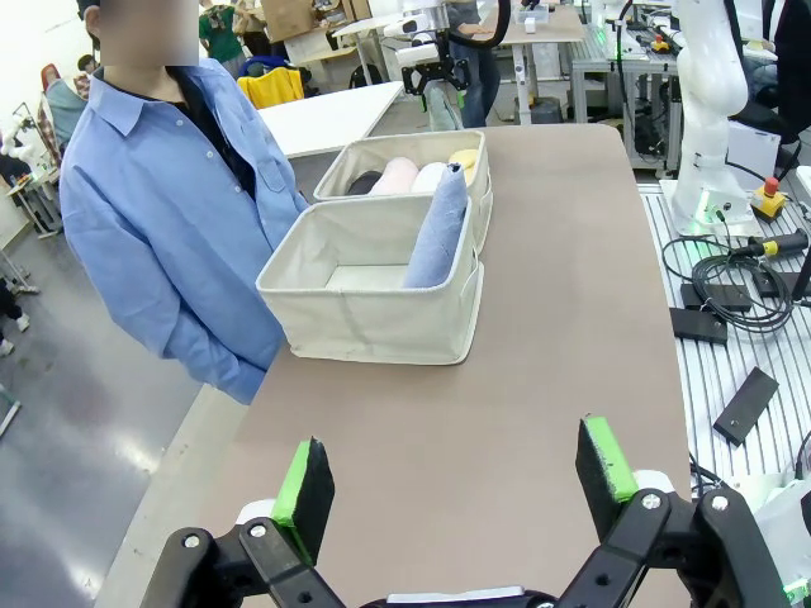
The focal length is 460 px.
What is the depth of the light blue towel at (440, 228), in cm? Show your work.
Physical span ≈ 5.4 cm
Endpoints: (423, 223), (459, 235)
Span in pixels = √((459 − 423)² + (235 − 223)²) = 38 px
Distance from the camera = focal length × physical span ÷ span in pixels = 460 × 5.4 ÷ 38 = 65.4 cm
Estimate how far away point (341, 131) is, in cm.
142.1
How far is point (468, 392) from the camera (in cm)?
59.0
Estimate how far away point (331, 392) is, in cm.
63.9
